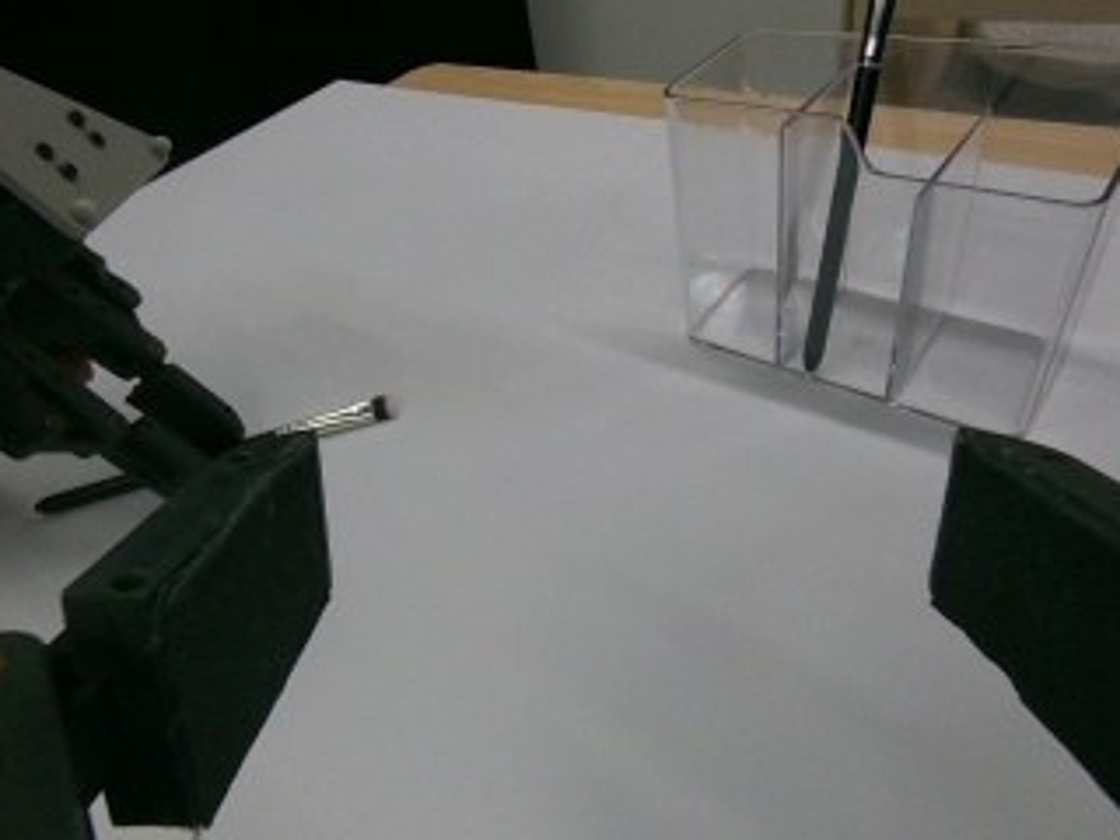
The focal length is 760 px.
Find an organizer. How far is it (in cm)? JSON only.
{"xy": [1009, 124], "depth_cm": 23.9}
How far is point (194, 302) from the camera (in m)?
0.410
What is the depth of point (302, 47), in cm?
139.1
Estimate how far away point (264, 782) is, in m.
0.207
